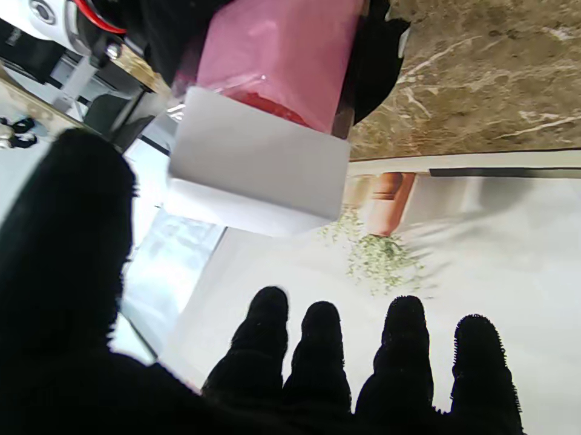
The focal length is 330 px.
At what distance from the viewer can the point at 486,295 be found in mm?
536

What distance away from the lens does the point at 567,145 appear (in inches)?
17.87

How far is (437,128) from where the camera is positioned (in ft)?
1.745

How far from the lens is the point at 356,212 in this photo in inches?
31.40

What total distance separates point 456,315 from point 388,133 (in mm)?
338

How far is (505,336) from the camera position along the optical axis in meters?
0.493

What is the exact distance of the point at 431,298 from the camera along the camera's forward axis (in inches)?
23.35

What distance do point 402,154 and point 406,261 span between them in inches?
8.37

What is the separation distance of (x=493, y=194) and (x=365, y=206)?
27.0 centimetres

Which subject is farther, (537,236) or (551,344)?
(537,236)

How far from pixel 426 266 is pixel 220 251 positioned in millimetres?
737

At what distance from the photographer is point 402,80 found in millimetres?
462

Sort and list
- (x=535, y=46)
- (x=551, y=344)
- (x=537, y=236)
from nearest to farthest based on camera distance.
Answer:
(x=535, y=46), (x=551, y=344), (x=537, y=236)

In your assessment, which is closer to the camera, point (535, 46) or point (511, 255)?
point (535, 46)

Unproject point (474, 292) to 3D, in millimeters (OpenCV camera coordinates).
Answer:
(311, 127, 549)

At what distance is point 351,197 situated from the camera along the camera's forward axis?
83.1cm

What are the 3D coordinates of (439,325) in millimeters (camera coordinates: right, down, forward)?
(258, 187, 564)

